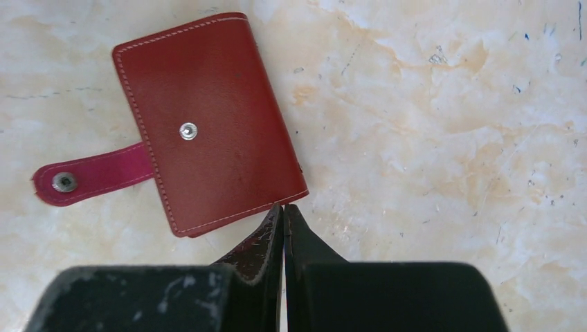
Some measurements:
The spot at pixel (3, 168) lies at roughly 6 inches from the camera.
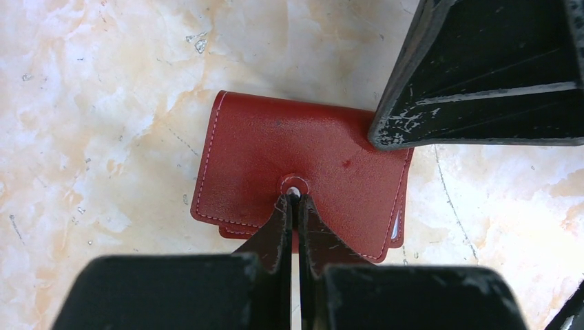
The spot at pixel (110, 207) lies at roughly 7 inches from the camera.
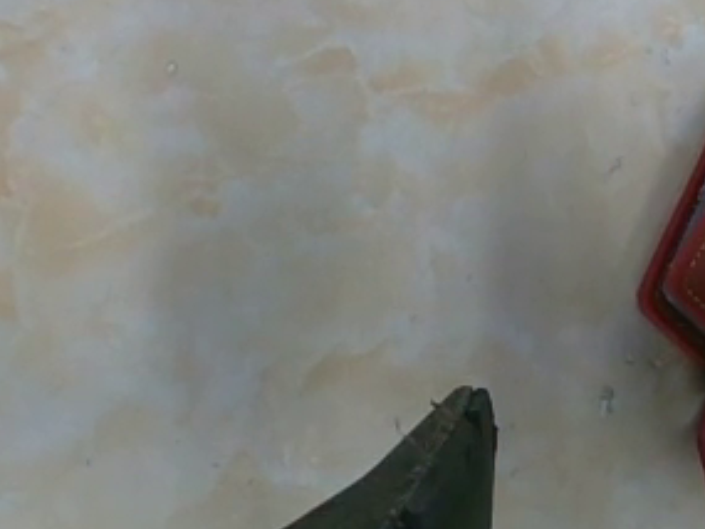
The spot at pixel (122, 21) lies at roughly 9 inches from the camera.
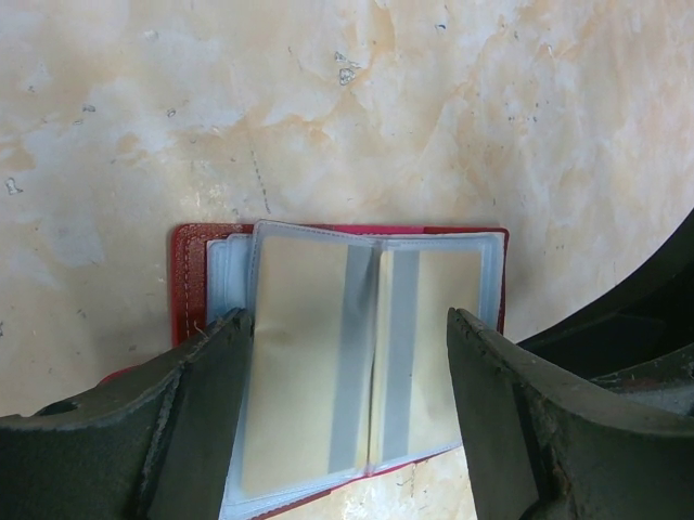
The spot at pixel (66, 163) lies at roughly 5 inches from the camera.
